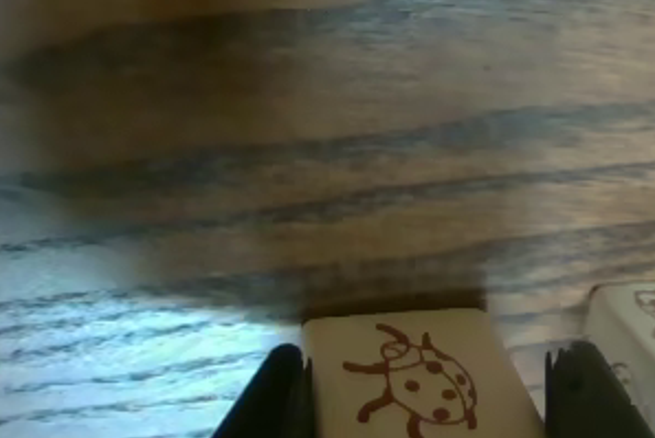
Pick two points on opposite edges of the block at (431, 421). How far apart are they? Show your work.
Real span: about 2.7 cm
Endpoints: (317, 427), (539, 416)
Apparent span = sqrt((539 - 317)^2 + (427 - 416)^2) = 222 px
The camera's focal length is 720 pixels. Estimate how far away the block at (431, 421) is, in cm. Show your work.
Distance = focal length * real span / apparent span = 720 * 2.7 / 222 = 8.8 cm
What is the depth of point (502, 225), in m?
0.109
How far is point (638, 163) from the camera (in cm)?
11.1
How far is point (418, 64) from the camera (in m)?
0.097
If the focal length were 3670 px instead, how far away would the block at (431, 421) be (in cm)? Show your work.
Distance = focal length * real span / apparent span = 3670 * 2.7 / 222 = 44.6 cm
